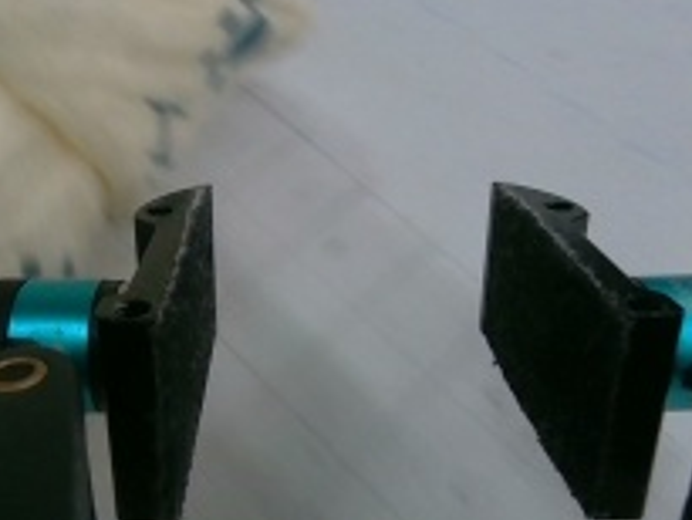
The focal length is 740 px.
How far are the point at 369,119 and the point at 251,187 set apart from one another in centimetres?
3.5

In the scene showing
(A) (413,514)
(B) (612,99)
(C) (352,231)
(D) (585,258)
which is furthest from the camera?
(B) (612,99)

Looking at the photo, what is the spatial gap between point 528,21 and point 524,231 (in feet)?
0.41

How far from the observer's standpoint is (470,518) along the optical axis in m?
0.13

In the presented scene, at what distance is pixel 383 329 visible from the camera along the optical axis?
0.473ft

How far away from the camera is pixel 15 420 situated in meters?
0.06

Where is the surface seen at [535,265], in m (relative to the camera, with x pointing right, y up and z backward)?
(0.023, 0.000, -0.092)

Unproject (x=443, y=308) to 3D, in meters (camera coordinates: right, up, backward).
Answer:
(0.019, -0.010, -0.149)

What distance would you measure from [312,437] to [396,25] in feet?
0.36

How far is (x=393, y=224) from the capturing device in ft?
0.52

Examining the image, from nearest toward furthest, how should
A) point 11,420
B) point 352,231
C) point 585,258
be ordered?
point 11,420
point 585,258
point 352,231

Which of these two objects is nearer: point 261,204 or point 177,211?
point 177,211

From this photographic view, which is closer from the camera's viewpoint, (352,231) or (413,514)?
(413,514)

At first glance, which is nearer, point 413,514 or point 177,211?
point 177,211

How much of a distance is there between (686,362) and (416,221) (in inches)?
3.30

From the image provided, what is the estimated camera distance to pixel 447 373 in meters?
0.14

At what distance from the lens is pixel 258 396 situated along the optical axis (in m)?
0.13

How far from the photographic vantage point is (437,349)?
14.4 centimetres

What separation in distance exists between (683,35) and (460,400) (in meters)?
0.13

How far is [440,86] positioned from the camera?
7.12 inches

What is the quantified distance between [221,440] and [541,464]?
0.06m

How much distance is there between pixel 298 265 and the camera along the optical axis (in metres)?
0.15

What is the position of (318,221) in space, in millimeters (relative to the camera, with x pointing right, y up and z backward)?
(-6, 8, -155)
